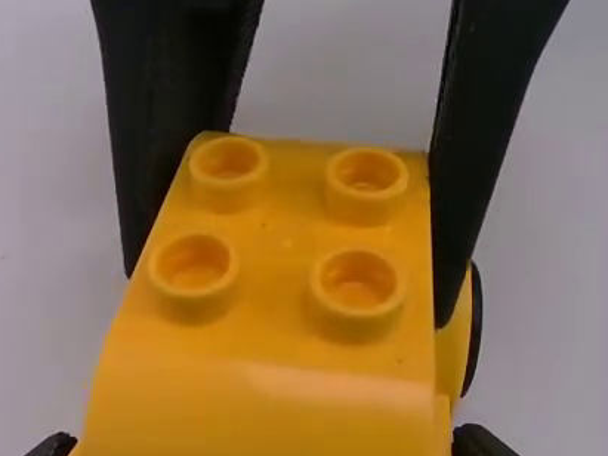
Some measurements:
distant one of point [519, 128], point [244, 231] - point [519, 128]
distant one of point [135, 138], point [99, 265] - point [99, 265]
distant one of point [596, 277], point [490, 410] - point [596, 277]
range to point [589, 138] - 17.9 cm
